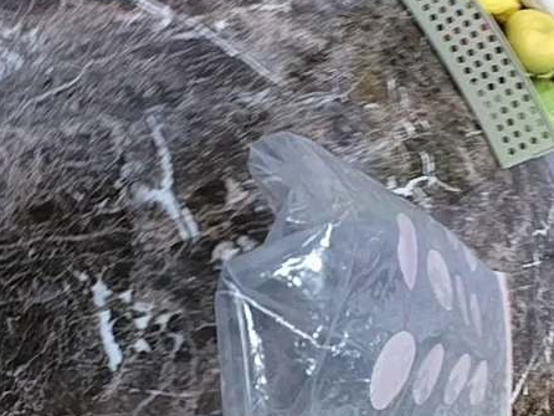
i need the depth for point (201,29)
No need to be exact. Write numbers in words.
Two hundred sixty-two millimetres.
Quick one: depth of point (501,230)? No need to be exact. Write numbers in words.
Four hundred one millimetres.
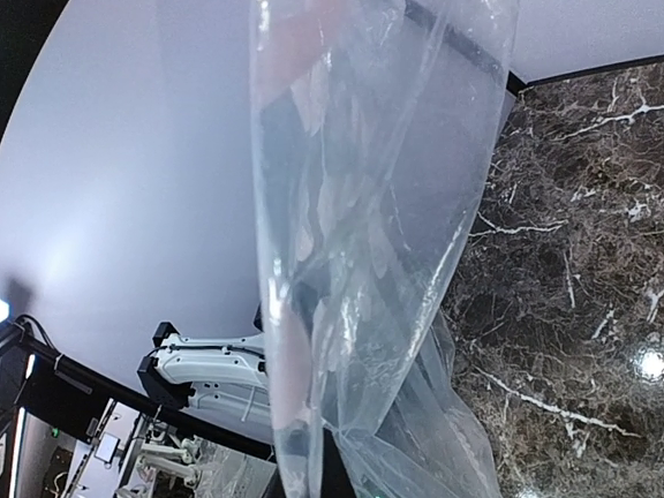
i need the depth for point (556,120)
No need to be exact. Write numbers in words.
Five hundred eighty-nine millimetres.
Quick one: depth of point (636,337)? No need to be exact. Write numbers in words.
Three hundred twenty millimetres.
